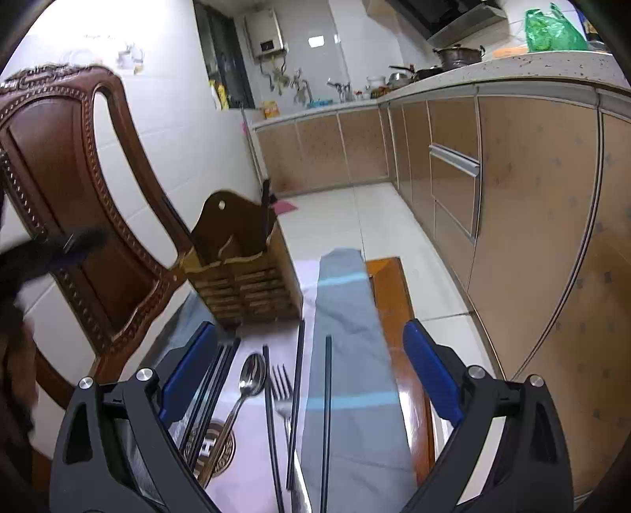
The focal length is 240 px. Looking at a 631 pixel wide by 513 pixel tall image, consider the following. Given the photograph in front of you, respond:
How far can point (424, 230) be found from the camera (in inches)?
50.52

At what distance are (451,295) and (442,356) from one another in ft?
3.066

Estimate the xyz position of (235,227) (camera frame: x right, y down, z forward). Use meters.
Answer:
(-0.111, -0.042, 0.338)

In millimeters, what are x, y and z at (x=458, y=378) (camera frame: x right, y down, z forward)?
(50, 42, 65)

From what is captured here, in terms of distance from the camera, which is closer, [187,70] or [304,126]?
[187,70]

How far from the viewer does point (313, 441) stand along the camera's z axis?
194 mm

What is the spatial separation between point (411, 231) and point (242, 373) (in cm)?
127.7

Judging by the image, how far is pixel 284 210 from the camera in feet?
6.658

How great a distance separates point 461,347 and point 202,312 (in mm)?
765

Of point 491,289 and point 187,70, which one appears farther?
point 187,70

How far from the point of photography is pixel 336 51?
1845mm

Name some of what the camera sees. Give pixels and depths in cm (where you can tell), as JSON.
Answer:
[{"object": "spoon", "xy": [249, 389], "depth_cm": 26.7}, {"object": "carved wooden chair", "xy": [67, 197]}, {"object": "wooden utensil holder", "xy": [241, 272], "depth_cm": 30.7}, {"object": "grey striped cloth", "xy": [347, 336], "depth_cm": 30.4}, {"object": "fork", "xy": [282, 395], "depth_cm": 25.3}]

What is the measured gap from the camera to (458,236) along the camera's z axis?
2.591 ft

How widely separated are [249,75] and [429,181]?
7.627 feet

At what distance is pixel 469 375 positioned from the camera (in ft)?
0.206

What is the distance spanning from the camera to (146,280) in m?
0.344

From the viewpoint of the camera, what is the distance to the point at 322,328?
328 mm

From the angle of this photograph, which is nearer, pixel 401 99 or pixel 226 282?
pixel 226 282
